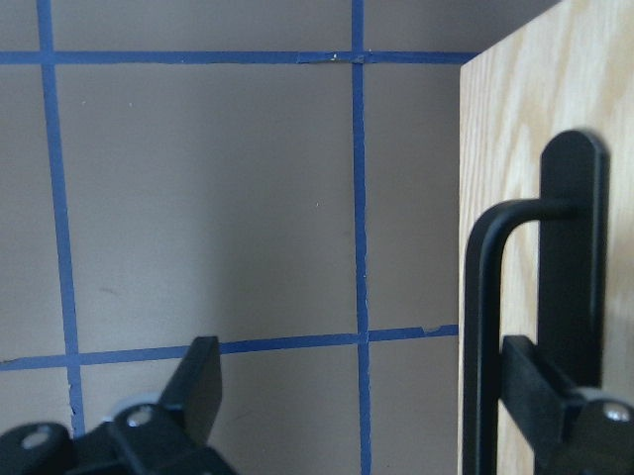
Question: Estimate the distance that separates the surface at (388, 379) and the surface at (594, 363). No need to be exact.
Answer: 26 cm

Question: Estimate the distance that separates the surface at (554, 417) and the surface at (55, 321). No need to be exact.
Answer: 38 cm

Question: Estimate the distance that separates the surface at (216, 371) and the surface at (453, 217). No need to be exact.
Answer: 30 cm

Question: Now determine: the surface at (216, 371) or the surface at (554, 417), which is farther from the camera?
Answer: the surface at (216, 371)

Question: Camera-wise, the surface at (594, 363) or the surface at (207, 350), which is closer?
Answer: the surface at (207, 350)

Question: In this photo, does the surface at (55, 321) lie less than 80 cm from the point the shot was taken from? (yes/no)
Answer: yes

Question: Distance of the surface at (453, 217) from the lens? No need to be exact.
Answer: 40 cm

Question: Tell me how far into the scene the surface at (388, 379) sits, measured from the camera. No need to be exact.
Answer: 41 cm

